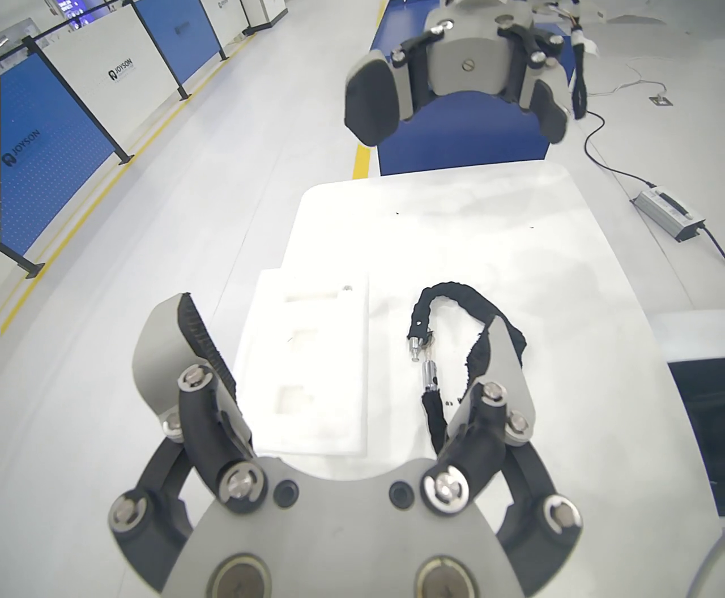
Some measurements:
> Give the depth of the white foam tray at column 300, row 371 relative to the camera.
Approximately 39.8 cm.
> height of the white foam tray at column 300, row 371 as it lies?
Approximately 4.4 cm.
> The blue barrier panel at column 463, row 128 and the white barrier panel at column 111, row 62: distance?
Approximately 387.1 cm.
